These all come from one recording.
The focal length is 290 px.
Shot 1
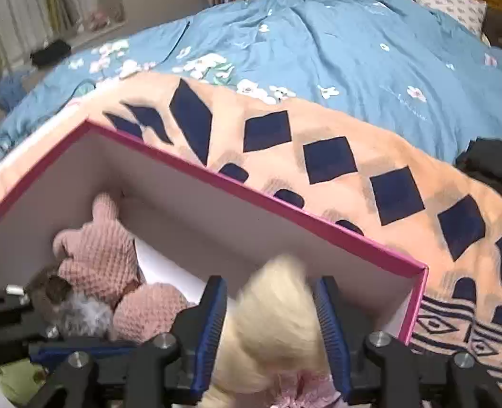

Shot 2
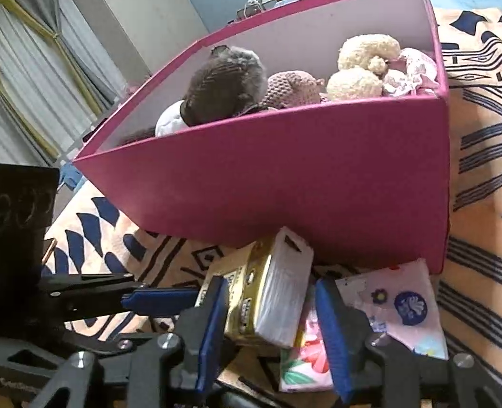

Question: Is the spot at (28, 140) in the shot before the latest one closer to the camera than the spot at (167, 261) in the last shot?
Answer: No.

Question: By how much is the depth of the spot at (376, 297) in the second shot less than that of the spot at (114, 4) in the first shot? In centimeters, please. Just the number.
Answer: 158.6

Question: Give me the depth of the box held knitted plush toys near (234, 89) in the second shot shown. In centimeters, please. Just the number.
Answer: 20.8

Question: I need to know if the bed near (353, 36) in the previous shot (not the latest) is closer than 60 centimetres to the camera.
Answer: No.

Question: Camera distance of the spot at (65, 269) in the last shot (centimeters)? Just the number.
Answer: 33.6

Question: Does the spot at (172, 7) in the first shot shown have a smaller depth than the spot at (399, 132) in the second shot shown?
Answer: No.

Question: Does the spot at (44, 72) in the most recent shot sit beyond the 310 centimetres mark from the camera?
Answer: No.

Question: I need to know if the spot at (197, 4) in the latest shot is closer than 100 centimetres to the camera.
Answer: No.

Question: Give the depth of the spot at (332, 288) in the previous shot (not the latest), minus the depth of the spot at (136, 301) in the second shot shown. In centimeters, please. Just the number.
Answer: -6.3

